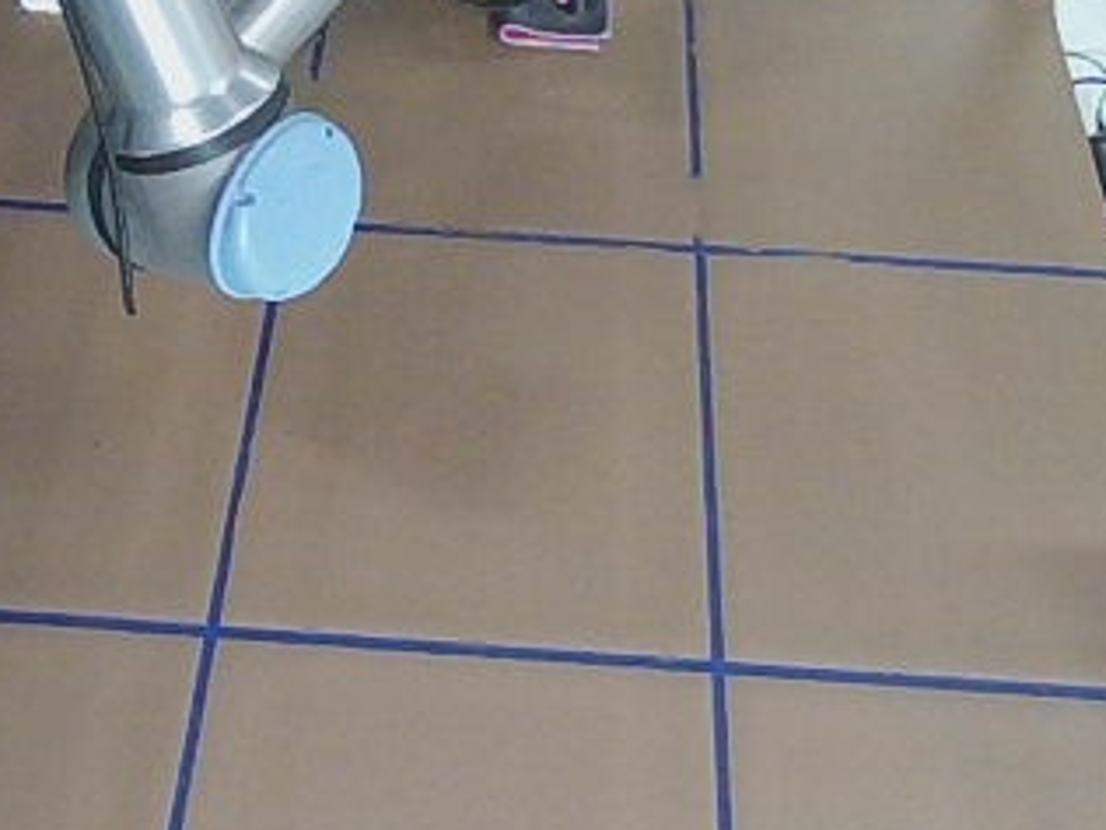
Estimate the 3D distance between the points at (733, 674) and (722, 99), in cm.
60.5
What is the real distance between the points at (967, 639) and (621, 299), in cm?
40.6
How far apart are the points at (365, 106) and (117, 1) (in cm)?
63.7
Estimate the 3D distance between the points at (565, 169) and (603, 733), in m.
0.55
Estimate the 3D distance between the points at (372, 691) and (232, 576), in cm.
15.0
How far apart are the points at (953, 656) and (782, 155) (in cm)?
51.2
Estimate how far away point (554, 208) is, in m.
1.26
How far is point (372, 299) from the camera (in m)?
1.20
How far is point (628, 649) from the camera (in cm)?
101.5
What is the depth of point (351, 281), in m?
1.22
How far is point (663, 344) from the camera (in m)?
1.18
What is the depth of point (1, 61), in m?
1.37
